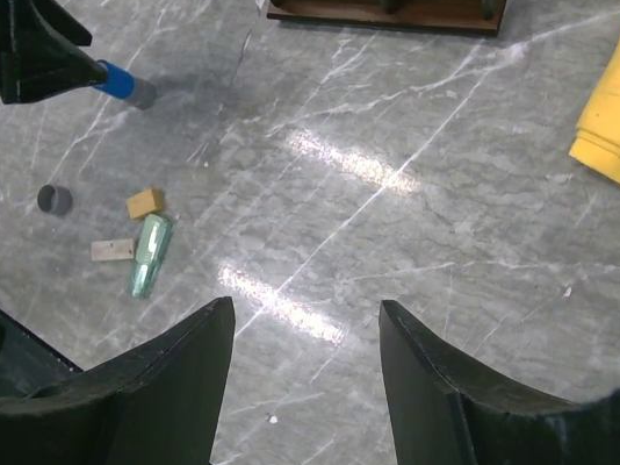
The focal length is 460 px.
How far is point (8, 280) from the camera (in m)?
0.530
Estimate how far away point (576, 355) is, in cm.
32.7
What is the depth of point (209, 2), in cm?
44.4
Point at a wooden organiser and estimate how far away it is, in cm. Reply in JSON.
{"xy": [456, 4], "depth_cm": 34.5}
